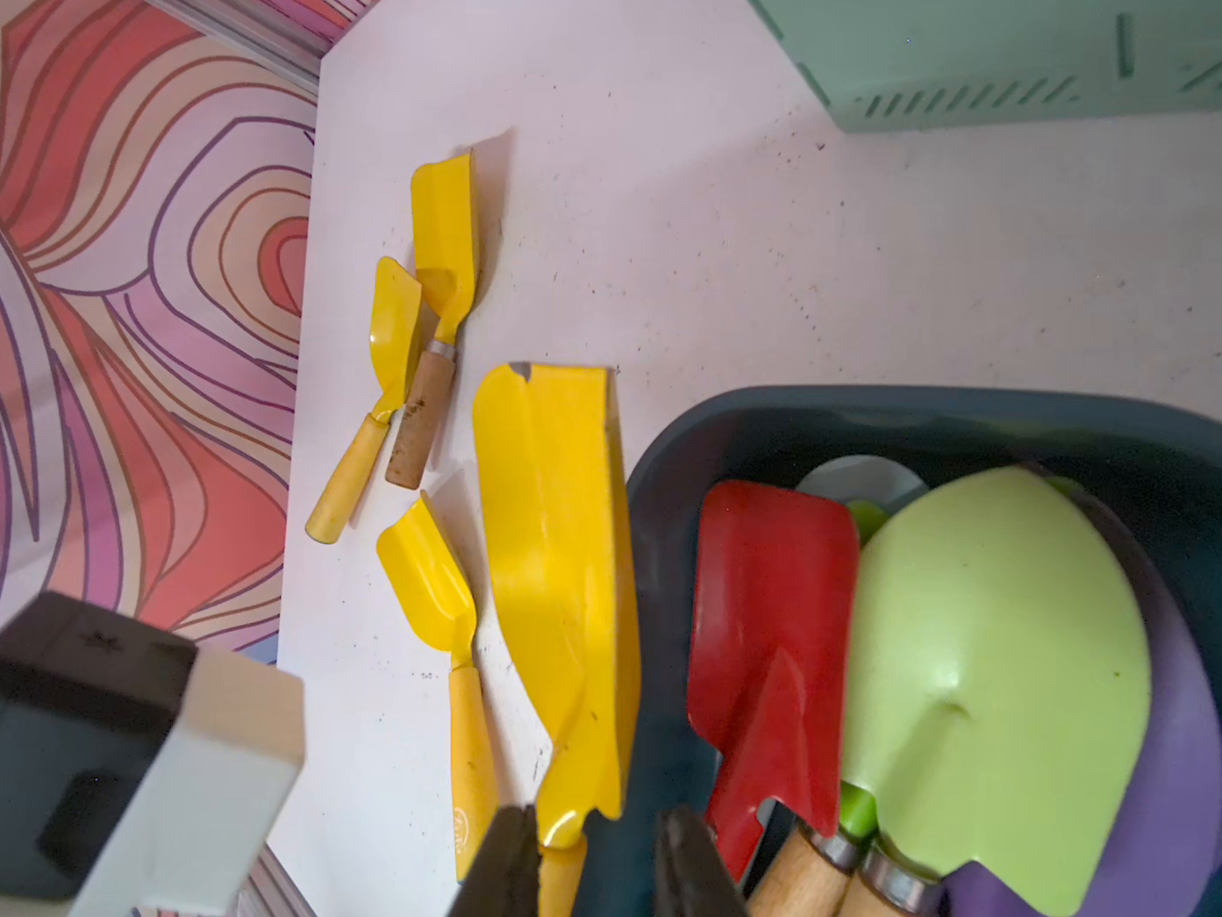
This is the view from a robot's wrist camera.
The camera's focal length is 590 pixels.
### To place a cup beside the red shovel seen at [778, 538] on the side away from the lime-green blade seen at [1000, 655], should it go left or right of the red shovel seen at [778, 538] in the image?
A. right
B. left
B.

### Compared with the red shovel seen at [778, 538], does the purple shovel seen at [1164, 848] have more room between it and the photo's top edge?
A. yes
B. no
A.

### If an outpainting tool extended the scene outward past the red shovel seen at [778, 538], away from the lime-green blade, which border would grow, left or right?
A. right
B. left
B.

